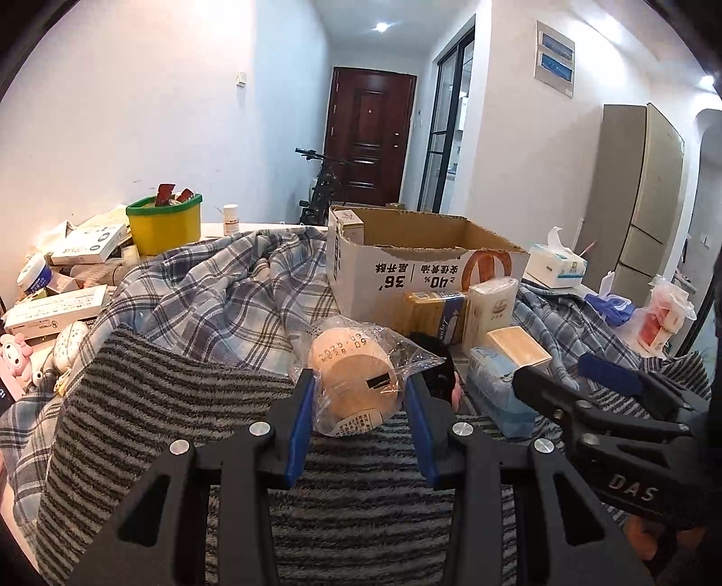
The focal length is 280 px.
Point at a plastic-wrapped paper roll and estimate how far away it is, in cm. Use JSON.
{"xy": [359, 385], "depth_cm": 11.8}
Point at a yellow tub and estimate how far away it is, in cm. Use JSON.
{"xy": [164, 228], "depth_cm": 35.2}
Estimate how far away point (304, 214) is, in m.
1.988
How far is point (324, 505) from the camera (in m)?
0.097
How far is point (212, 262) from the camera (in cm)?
31.4
